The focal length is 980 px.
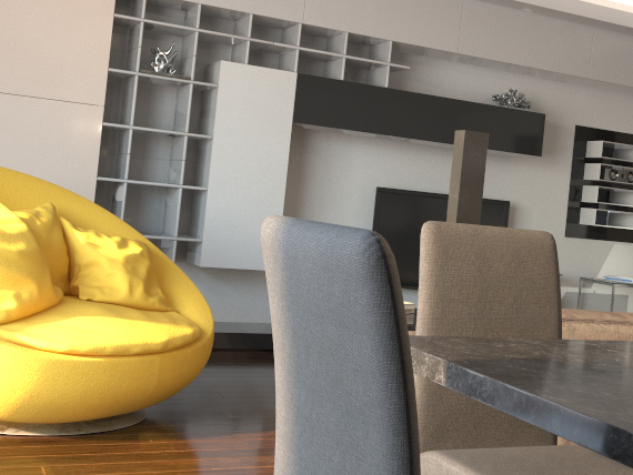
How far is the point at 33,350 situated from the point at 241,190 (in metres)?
2.75

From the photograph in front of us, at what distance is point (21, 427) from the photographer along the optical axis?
3.99m

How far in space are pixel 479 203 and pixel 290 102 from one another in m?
3.23

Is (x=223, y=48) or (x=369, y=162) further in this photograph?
(x=369, y=162)

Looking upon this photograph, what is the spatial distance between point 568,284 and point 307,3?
3086 mm

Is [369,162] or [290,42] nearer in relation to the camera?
[290,42]

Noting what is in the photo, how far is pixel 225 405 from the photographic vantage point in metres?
4.66

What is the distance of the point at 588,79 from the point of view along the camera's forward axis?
283 inches

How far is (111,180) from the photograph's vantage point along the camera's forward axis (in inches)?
238

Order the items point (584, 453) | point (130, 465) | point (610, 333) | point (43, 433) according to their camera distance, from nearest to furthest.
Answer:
point (584, 453)
point (610, 333)
point (130, 465)
point (43, 433)

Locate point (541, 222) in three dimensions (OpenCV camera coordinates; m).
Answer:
(1.76, -0.11, 7.53)

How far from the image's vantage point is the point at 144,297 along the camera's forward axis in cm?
449

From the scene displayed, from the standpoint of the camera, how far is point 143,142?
644 cm

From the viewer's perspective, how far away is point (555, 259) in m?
2.33

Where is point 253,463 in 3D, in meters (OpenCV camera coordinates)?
(-0.22, 0.83, 3.71)

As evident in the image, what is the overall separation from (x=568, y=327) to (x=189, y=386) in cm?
231

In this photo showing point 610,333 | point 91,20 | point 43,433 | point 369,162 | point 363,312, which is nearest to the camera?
point 363,312

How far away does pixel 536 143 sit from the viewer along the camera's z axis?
702cm

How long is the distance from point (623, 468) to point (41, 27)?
4733 millimetres

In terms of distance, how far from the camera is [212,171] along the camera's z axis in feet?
20.4

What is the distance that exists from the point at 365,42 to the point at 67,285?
3084mm

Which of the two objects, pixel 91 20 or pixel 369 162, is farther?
pixel 369 162

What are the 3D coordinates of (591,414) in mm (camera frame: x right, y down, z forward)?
(333, 218, 1165)
